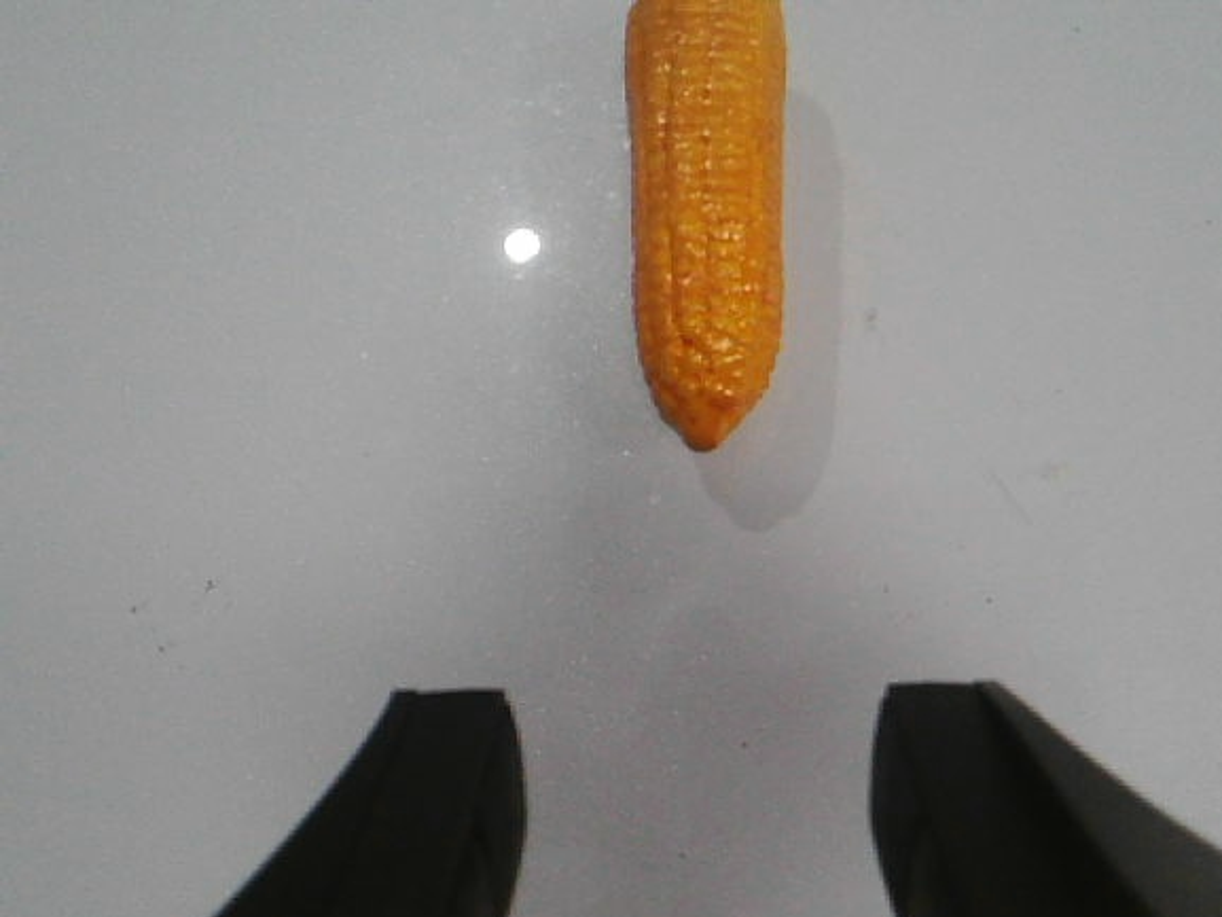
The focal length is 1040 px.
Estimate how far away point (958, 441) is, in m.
0.273
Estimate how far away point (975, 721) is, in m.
0.103
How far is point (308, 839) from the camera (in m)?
0.086
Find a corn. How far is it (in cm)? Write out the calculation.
Position in the image: (704, 58)
Edges: (634, 225), (780, 225)
Size in pixels = 780 - 634 = 146 px
Actual size: about 3.6 cm
Distance from the camera = focal length * actual size / size in pixels = 1040 * 3.6 / 146 = 25.6 cm
